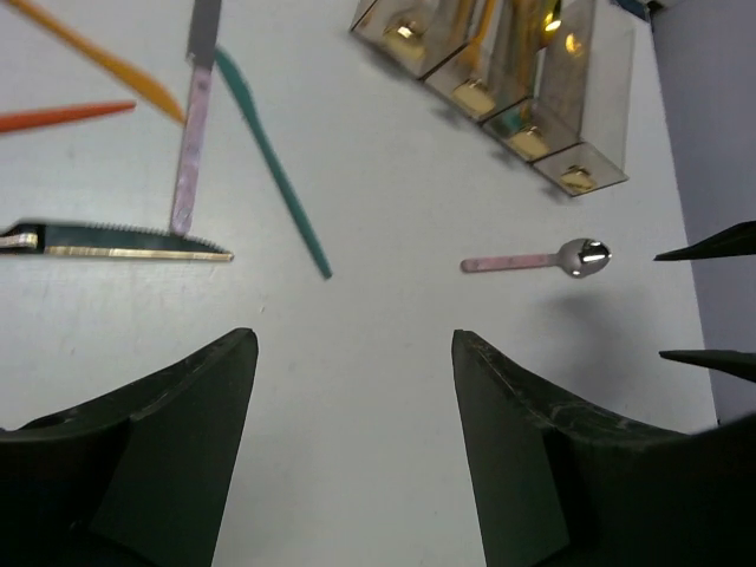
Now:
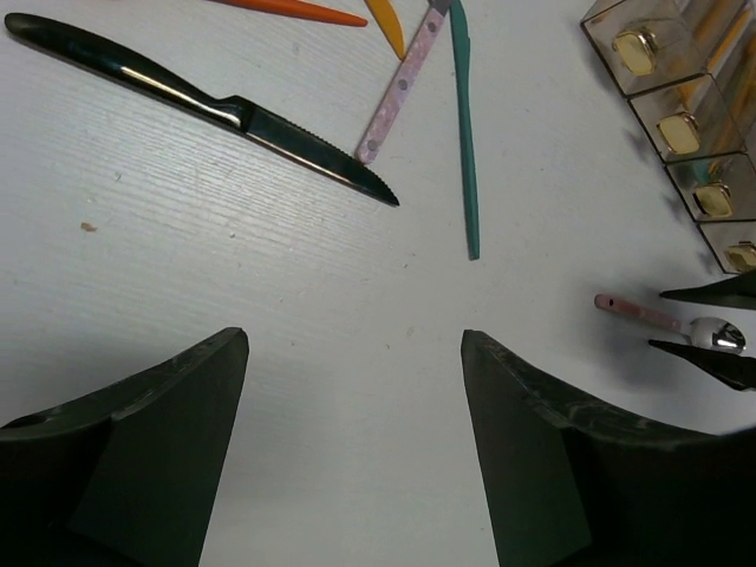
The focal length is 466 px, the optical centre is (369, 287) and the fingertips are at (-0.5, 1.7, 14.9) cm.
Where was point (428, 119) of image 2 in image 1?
[233, 169]
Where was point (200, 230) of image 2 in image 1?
[36, 360]
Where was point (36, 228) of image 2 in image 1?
out of view
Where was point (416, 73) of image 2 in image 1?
[203, 132]
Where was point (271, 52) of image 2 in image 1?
[45, 165]
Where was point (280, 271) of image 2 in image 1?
[136, 366]
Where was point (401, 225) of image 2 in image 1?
[243, 275]
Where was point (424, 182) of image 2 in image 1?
[251, 227]
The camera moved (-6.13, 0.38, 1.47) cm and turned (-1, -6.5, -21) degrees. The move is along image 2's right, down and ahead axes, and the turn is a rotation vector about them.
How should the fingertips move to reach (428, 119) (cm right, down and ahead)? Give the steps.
Same point in image 1: (233, 169)
Lens distortion: small
Without the rotation = (233, 169) rotated by (1, 6.5, 21) degrees = (338, 132)
Disparity in x = 338 - 428 = -90 px
Pixels from centre = 338 - 369 = -31 px
Depth = (focal length * move right - pixels from centre * move ahead) / disparity = (466 * (-6.13) - (-31) * 1.47) / (-90) = (-2856.58 - (-45.57)) / (-90) = -2811.01 / (-90) = 31.2 cm
Right of the camera = (x - centre x) * depth / focal length = (428 - 369) * 31.2 / 466 = 4.0 cm
Down from the camera = (y - centre y) * depth / focal length = (119 - 287) * 31.2 / 466 = -11.2 cm
From the fingertips = (right, down, depth) - fingertips = (4.0, -11.2, 31.2) - (-0.5, 1.7, 14.9) = (4.5, -12.9, 16.3) cm
Between the fingers? no
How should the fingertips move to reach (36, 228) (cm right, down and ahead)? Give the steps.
Same point in image 1: out of view, so can't triangulate
Depth ~ 22.1 cm
Right of the camera ~ -16.1 cm
Down from the camera ~ -2.9 cm
From the fingertips = (right, down, depth) - fingertips = (-16.1, -2.9, 22.1) - (-0.5, 1.7, 14.9) = (-15.6, -4.6, 7.2) cm
Between the fingers? no
